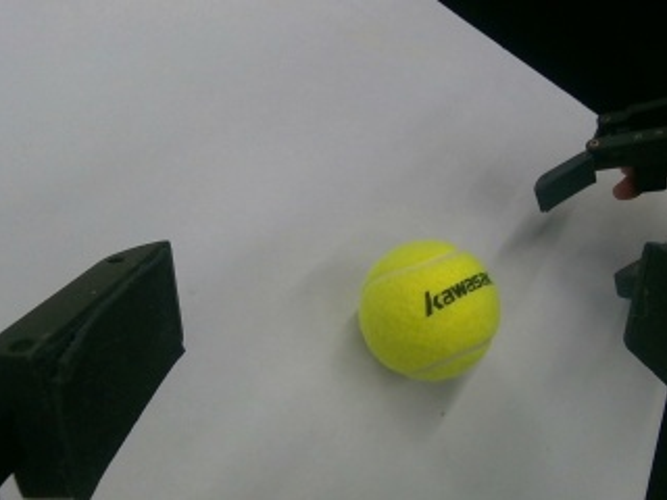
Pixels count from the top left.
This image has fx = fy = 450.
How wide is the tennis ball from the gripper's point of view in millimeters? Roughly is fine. 61 millimetres.
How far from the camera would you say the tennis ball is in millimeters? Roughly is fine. 187 millimetres.
